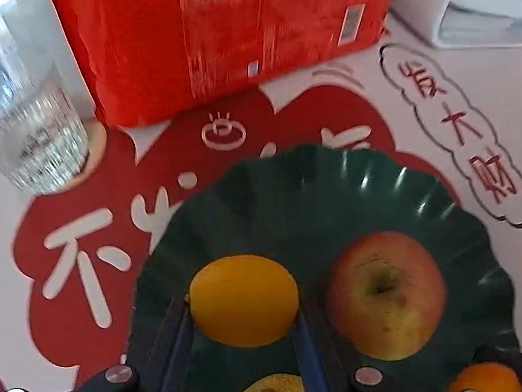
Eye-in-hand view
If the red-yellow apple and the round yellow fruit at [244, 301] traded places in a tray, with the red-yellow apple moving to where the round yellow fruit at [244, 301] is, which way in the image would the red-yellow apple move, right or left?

left

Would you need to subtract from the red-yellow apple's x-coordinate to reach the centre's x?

yes

